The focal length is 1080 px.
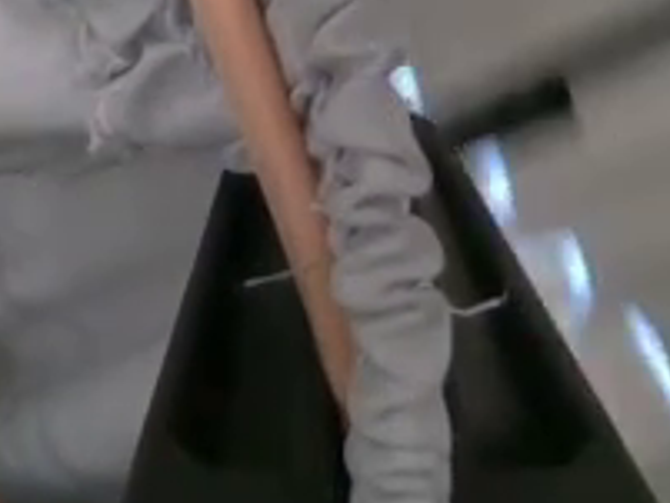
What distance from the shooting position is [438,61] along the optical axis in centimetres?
146.9

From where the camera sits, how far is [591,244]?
1.62 m

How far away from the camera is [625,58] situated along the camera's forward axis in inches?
52.42

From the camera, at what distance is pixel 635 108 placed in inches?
54.60
